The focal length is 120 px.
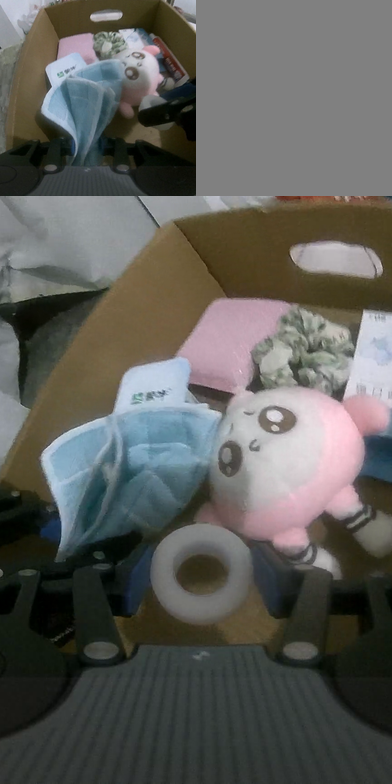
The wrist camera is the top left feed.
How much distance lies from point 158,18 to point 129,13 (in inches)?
2.95

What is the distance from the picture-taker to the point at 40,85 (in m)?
0.157

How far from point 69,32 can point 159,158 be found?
0.306m

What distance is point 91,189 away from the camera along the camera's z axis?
4.4 cm

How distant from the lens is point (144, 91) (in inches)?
6.29

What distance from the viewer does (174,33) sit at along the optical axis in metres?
0.198

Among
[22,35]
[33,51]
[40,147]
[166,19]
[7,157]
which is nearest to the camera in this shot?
[7,157]

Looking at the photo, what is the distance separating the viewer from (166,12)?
196mm

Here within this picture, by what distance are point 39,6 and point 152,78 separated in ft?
4.432

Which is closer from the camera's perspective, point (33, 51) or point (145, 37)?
point (33, 51)

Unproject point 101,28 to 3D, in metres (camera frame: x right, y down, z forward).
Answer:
(0.011, -0.173, 0.273)

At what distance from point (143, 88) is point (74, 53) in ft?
0.398

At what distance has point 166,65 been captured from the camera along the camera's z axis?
233 millimetres

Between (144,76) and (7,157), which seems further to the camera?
(144,76)

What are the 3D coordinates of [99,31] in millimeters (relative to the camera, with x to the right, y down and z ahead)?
(6, -169, 278)

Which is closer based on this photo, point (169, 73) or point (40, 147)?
point (40, 147)

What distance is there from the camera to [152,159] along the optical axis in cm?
6.6

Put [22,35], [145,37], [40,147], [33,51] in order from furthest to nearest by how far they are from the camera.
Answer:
[22,35] > [145,37] > [33,51] > [40,147]

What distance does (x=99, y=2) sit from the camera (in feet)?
0.692

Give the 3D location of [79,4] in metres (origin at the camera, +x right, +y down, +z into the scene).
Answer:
(-0.036, -0.206, 0.209)

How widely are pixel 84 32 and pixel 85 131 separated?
10.00 inches

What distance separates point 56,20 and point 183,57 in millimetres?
286

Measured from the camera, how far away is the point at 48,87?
0.176 meters
